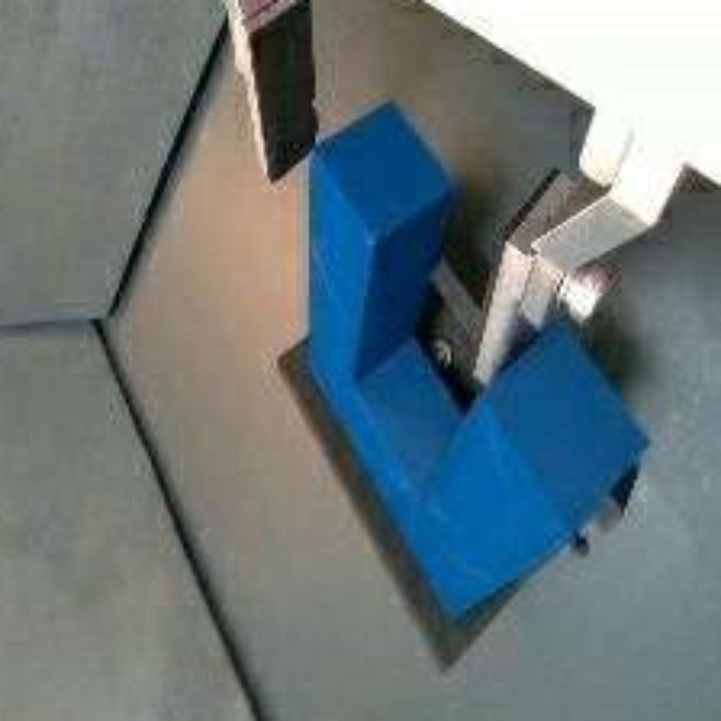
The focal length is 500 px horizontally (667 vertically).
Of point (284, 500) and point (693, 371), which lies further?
point (284, 500)

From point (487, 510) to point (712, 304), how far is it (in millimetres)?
101

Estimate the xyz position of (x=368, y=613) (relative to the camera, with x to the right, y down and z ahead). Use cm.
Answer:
(0.4, 9.5, 25.4)

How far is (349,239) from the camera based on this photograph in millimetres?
142

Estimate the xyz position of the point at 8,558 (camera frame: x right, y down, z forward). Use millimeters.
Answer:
(-225, 95, 316)

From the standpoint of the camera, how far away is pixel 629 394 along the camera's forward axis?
0.602 ft

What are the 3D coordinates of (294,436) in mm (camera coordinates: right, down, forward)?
(-36, 31, 275)

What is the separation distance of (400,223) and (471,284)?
0.167 feet

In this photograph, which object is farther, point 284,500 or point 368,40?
point 284,500

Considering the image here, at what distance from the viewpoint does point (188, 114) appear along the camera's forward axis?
30.8 centimetres

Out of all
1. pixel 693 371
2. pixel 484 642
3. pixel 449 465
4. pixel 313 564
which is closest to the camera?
pixel 449 465

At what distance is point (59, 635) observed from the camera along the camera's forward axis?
303 millimetres

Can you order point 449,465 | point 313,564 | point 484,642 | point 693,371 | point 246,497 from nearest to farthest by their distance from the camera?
point 449,465, point 693,371, point 484,642, point 313,564, point 246,497

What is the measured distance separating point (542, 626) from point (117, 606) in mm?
250

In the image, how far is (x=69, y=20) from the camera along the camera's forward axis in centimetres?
27.7

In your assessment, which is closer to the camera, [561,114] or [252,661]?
[561,114]

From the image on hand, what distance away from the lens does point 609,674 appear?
193 mm

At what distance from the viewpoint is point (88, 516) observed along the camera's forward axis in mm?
327

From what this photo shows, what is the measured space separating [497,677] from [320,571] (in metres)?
0.097

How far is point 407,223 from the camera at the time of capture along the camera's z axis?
0.137m

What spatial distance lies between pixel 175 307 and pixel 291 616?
16.3 centimetres

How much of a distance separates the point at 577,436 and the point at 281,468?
0.193 meters

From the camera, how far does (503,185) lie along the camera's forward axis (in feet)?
0.671
